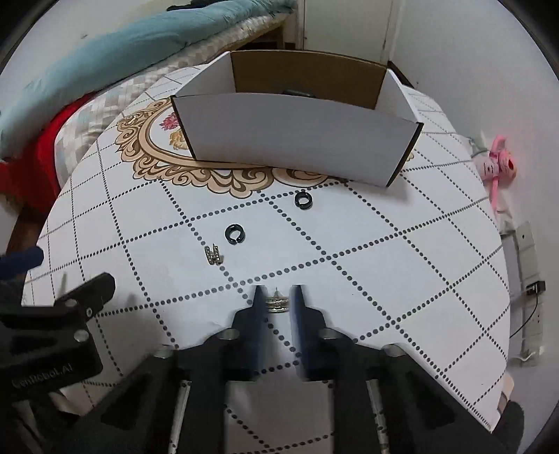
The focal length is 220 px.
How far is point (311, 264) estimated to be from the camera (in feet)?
0.46

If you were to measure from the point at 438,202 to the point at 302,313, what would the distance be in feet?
0.56

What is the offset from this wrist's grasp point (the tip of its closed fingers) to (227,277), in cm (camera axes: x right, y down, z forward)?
(-3.4, -1.0, 0.7)

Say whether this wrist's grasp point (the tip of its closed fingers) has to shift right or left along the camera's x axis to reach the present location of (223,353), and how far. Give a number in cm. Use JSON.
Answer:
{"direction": "left", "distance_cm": 2.1}

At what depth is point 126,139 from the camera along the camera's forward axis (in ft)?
0.70

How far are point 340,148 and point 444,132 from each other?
230mm

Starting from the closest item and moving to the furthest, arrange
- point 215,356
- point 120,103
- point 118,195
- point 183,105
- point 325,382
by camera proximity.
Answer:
1. point 215,356
2. point 325,382
3. point 183,105
4. point 118,195
5. point 120,103

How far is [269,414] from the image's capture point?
0.10 meters

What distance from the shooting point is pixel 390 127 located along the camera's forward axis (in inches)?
4.49

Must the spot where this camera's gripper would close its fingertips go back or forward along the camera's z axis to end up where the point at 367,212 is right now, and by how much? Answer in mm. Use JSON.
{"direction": "forward", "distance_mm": 28}

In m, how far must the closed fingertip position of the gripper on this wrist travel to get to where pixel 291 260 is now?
0.03

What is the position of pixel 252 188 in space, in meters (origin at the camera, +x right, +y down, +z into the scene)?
(-0.020, -0.039, 0.168)

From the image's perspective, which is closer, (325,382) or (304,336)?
(304,336)

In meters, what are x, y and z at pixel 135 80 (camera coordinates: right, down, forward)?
(-0.321, -0.351, 0.305)

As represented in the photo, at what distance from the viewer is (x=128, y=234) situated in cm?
15.1

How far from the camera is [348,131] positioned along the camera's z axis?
12.8cm

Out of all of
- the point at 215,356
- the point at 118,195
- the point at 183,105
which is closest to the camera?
the point at 215,356

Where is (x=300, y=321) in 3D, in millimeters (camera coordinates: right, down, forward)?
(10, 37, 90)

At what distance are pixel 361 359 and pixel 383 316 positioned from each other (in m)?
0.07

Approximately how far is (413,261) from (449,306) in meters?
0.05

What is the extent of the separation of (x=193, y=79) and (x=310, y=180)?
134 millimetres

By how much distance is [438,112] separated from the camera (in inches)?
9.74

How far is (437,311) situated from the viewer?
12.0 cm

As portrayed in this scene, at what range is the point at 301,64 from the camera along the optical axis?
176mm

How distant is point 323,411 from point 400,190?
18.2cm

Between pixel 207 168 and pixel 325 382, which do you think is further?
pixel 207 168

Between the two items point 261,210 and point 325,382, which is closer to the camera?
point 325,382
